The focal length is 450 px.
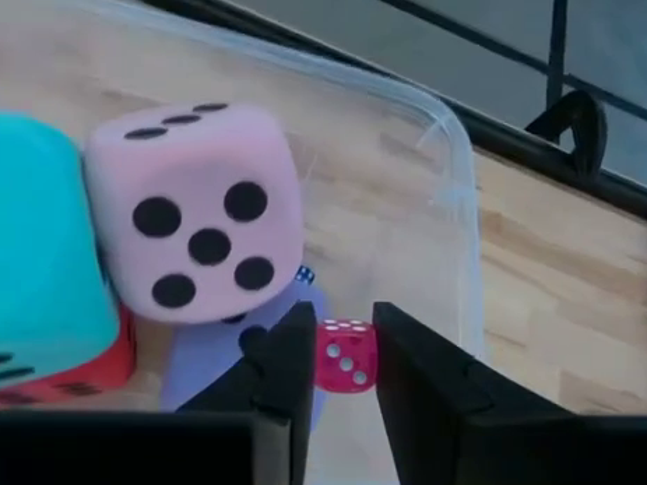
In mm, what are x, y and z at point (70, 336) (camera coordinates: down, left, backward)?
(30, 81, -141)

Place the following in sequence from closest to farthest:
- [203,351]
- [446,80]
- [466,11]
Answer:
[203,351], [446,80], [466,11]

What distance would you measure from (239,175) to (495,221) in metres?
0.299

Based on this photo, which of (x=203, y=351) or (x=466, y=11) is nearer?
(x=203, y=351)

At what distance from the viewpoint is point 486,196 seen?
0.415 m

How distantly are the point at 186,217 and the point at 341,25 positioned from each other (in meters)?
1.768

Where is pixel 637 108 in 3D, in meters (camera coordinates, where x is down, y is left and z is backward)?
(-0.578, -1.352, -2.012)

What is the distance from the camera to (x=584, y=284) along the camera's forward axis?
40.8cm

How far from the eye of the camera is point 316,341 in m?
0.095

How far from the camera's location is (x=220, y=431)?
0.035 m

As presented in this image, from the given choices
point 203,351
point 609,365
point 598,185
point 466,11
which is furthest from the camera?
point 466,11

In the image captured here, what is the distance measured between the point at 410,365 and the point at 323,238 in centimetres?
27.4

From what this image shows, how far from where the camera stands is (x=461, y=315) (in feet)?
1.179

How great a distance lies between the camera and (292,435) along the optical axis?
6.3cm

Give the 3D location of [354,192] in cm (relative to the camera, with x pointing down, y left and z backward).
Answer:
(-4.1, -2.5, -37.5)

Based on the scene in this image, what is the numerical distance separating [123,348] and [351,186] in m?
0.220

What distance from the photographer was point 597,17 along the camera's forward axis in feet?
7.214

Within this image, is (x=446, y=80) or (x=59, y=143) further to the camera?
(x=446, y=80)

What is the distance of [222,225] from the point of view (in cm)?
17.3

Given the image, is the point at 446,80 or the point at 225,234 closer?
the point at 225,234

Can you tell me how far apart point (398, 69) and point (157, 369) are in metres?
1.664

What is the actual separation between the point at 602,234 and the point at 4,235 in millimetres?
471

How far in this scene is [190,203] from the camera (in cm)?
16.6
